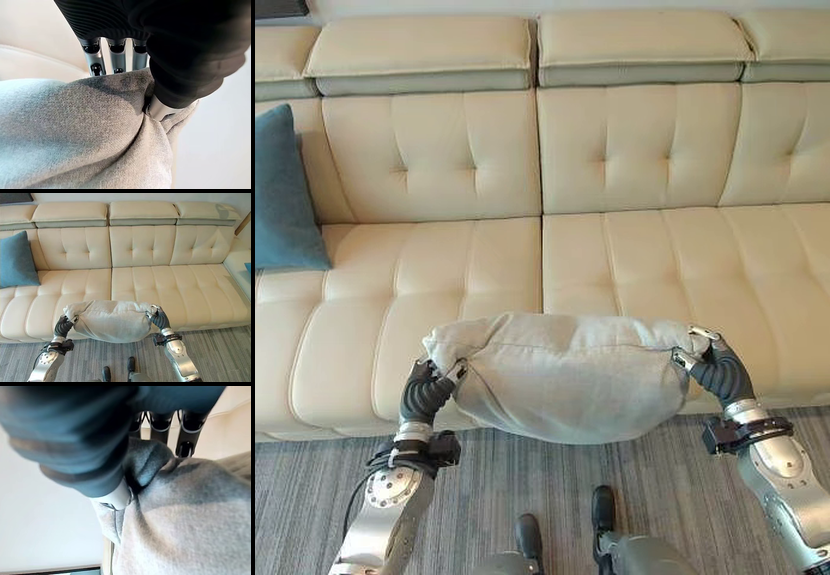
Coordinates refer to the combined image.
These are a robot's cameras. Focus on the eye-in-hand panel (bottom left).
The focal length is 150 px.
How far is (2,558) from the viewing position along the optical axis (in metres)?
0.869

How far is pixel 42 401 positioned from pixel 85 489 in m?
0.043

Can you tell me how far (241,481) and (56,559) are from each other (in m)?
1.111

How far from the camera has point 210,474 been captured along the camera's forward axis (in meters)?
0.083

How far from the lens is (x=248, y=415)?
1.393ft

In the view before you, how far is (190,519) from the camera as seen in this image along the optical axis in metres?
0.079

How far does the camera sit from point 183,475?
89mm

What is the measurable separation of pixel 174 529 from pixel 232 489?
0.034 m

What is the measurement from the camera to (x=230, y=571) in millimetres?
64

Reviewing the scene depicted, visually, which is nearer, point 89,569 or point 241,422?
point 241,422

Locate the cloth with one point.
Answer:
(207, 531)

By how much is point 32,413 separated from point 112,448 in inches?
1.13

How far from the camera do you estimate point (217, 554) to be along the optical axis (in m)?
0.070

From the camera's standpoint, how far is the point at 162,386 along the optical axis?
0.063 meters

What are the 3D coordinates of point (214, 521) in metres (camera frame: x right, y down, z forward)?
(0.044, 0.020, 0.075)

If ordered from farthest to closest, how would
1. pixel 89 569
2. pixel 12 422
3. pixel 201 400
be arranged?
pixel 89 569 > pixel 201 400 > pixel 12 422

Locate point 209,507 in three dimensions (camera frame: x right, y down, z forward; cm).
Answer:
(4.2, 1.4, 7.7)

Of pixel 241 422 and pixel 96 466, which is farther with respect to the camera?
pixel 241 422
